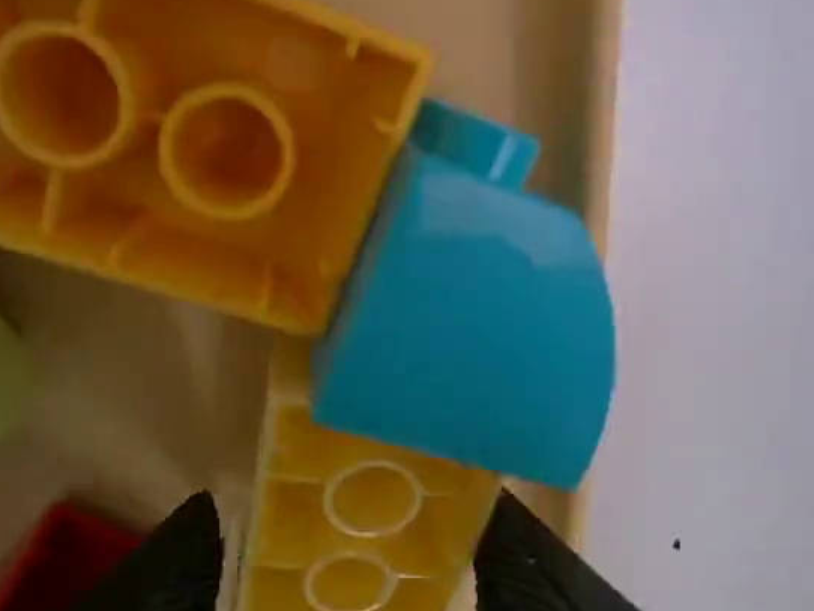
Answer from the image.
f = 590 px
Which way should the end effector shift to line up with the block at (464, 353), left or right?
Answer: right
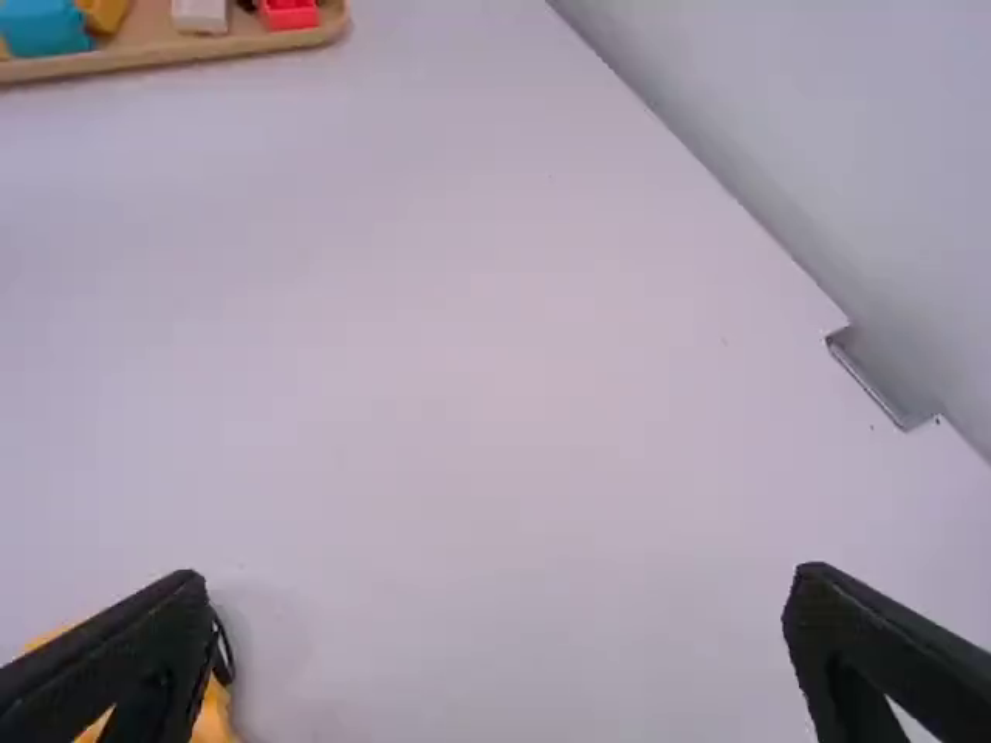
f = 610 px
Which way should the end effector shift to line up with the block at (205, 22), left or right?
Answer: left
